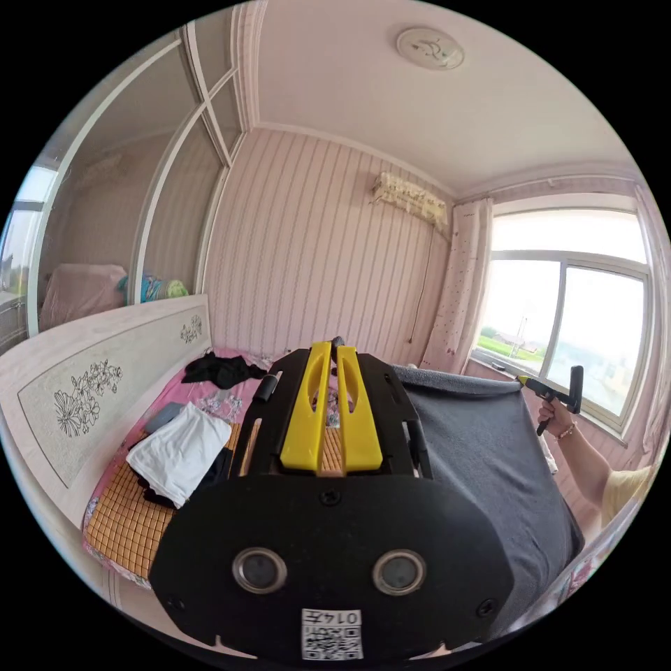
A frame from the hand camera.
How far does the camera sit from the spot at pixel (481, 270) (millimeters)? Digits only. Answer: 2063
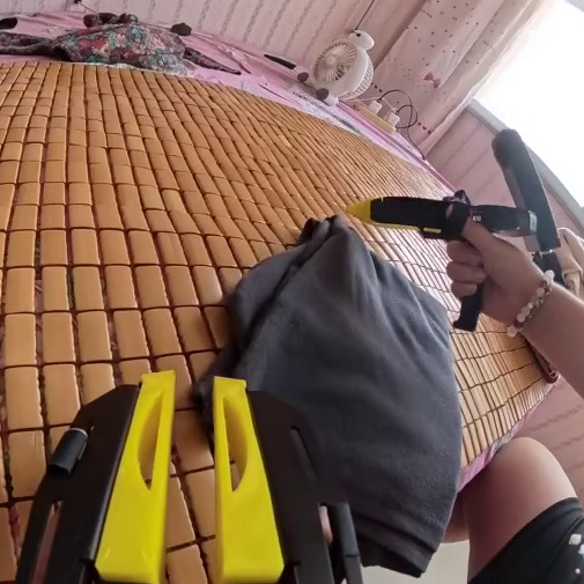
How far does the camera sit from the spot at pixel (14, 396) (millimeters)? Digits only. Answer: 148
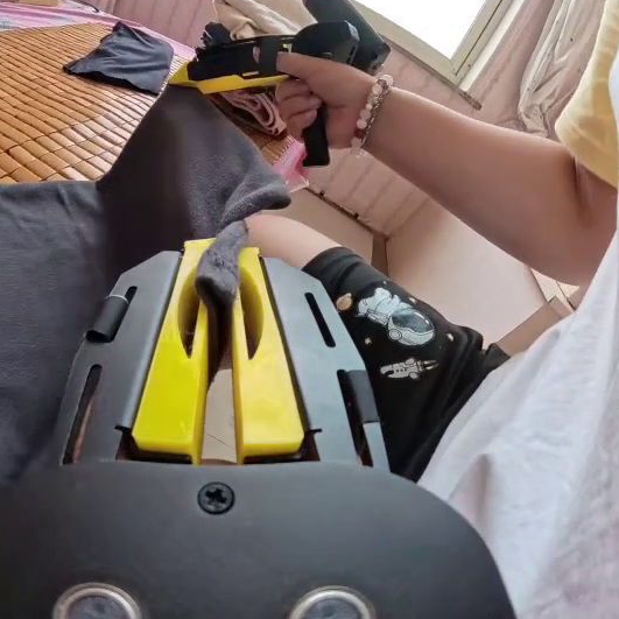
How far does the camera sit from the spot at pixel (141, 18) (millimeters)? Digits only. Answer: 1313
